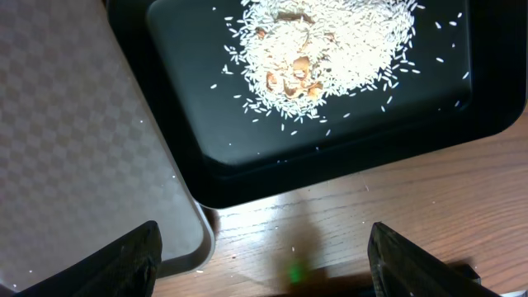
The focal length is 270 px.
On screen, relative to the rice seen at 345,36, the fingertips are lower.
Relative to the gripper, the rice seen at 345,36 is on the right.
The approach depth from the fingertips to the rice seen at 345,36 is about 0.164 m.
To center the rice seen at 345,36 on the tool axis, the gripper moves 0.067 m to the right and 0.063 m up.
